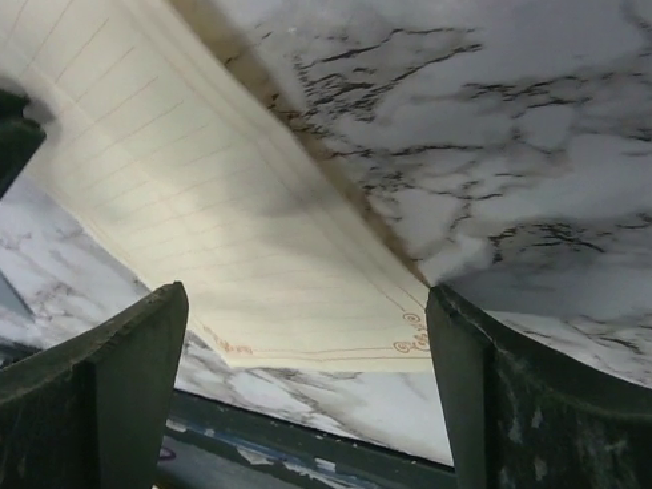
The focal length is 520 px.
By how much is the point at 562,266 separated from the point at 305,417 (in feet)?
0.69

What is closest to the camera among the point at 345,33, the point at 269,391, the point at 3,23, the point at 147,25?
the point at 345,33

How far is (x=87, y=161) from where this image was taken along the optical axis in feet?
0.59

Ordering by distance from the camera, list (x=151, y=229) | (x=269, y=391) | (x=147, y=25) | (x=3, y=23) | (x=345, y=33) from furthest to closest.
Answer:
(x=269, y=391), (x=151, y=229), (x=3, y=23), (x=147, y=25), (x=345, y=33)

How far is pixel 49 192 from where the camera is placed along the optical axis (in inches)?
8.44

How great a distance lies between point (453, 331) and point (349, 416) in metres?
0.16

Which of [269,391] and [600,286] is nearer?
[600,286]

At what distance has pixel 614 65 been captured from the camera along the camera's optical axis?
0.08m

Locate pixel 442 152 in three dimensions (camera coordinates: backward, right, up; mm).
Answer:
(-111, 25, 20)

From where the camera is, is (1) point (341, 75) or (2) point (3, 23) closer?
(1) point (341, 75)

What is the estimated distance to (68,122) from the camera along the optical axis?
16.7 cm

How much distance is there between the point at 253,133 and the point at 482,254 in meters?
0.07

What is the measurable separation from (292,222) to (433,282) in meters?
0.04

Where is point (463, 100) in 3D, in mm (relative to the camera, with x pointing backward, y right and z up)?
(-99, 27, 28)

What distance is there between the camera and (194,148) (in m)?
0.15

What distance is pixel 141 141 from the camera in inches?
6.15

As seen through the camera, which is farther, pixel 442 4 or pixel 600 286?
pixel 600 286

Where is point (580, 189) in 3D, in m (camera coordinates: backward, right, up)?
(-0.103, 0.051, 0.011)

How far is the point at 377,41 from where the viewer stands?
98 millimetres

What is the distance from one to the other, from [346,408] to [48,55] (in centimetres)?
19.6

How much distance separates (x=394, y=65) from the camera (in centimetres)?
10.0

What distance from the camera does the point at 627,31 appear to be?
7.8 centimetres

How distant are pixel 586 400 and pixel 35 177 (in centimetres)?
21.3
